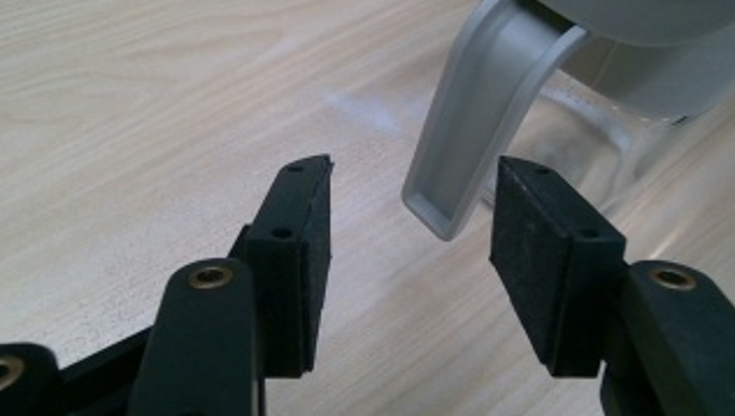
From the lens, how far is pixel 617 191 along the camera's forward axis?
20.1cm

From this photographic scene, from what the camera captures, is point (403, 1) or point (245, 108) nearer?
point (245, 108)

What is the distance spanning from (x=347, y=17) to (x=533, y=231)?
0.627 ft

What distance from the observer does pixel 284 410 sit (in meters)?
0.14

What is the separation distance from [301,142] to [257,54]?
0.06 metres

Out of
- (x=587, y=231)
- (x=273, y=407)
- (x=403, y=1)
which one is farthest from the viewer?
(x=403, y=1)

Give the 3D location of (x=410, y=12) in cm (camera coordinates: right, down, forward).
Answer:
(2.2, -10.0, 25.6)

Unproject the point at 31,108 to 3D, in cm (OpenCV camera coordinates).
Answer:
(-12.9, -3.9, 19.6)

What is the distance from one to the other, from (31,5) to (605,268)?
263 millimetres

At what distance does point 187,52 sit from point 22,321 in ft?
0.41

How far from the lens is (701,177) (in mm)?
211

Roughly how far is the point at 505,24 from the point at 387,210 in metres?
0.09

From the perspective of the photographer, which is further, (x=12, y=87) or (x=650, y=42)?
(x=12, y=87)

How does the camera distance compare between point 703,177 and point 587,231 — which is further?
point 703,177

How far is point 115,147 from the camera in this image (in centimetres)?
18.9

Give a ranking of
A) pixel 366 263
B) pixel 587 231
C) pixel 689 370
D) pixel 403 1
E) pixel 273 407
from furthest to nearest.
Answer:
1. pixel 403 1
2. pixel 366 263
3. pixel 273 407
4. pixel 587 231
5. pixel 689 370

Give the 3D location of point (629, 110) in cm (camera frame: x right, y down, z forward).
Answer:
(6.7, -2.5, 12.7)

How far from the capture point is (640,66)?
0.12 meters

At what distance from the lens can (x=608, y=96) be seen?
126 millimetres

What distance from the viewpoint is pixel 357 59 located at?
0.758 feet

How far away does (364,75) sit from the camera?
0.23 metres

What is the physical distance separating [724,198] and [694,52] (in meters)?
0.12

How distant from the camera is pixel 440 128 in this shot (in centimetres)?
13.3
